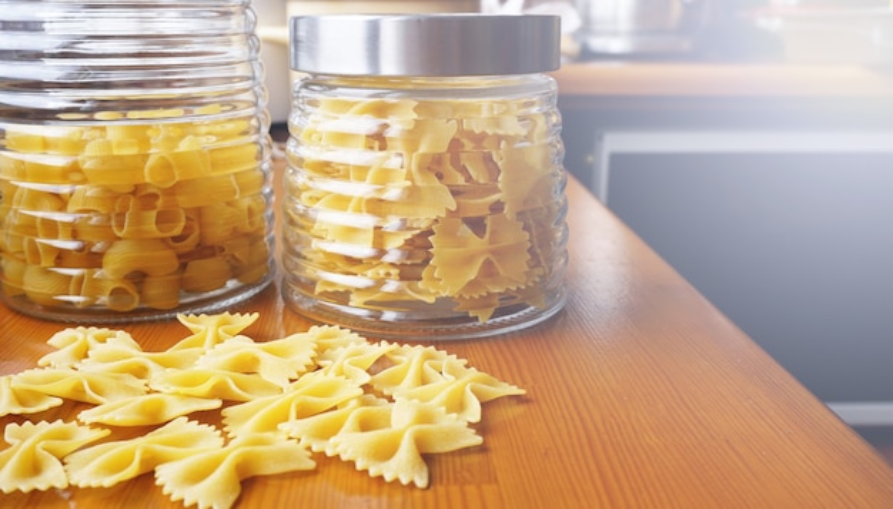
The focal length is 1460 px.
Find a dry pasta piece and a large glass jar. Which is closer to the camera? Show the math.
Dry pasta piece: at (140, 454), depth: about 43.5 cm
Large glass jar: at (425, 174), depth: about 52.2 cm
Compare the depths: 43.5 < 52.2
Answer: dry pasta piece
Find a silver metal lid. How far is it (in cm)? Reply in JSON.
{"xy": [424, 43], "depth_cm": 50.2}
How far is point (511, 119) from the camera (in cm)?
53.4
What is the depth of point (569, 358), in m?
0.524
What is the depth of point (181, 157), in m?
0.544
